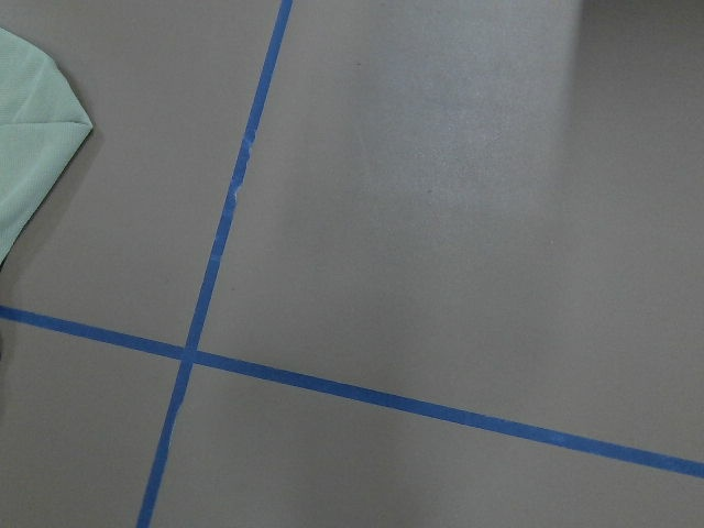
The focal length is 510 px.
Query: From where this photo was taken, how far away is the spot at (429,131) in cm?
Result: 41.4 centimeters
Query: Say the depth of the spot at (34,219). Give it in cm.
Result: 42.6 centimeters
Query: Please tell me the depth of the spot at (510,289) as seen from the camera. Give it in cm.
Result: 38.6 centimeters
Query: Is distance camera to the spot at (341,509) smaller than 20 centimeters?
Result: no
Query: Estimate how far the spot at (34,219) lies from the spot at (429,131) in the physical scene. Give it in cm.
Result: 33.7 centimeters
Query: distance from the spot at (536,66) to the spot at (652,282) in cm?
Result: 19.4 centimeters
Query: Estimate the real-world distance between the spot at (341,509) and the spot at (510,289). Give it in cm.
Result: 20.4 centimeters
